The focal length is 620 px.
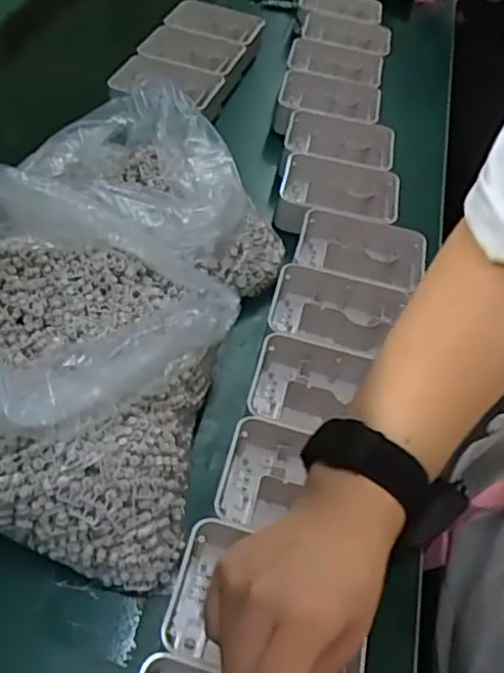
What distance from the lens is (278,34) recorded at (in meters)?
1.026

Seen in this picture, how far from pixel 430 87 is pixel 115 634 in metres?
1.201

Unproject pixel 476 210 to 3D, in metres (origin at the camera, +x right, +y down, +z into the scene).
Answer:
(0.110, -0.060, 0.336)

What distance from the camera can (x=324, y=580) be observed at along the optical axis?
258 mm

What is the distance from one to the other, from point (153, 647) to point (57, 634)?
6.6 cm

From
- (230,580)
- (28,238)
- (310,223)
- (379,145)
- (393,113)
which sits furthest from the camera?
(393,113)

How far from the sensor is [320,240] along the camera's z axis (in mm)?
692

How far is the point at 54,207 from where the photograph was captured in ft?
1.575

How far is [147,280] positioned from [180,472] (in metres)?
0.173

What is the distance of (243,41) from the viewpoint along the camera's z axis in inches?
35.94

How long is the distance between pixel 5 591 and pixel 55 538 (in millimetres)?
90

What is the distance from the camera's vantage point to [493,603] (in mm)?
370

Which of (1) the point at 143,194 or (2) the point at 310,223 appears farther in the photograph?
(2) the point at 310,223

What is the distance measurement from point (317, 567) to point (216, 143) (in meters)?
0.504

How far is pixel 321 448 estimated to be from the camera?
1.071 ft

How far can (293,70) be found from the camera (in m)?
0.900

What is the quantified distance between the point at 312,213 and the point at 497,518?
0.390 metres

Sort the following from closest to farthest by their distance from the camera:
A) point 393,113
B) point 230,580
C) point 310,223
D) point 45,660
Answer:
point 230,580
point 45,660
point 310,223
point 393,113

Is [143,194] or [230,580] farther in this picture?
[143,194]

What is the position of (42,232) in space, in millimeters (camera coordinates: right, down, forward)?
(-169, -82, 499)

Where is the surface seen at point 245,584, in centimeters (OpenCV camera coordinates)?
(-0.3, 11.1, 26.6)

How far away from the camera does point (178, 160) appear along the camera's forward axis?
25.06 inches

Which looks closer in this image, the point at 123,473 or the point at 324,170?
the point at 123,473
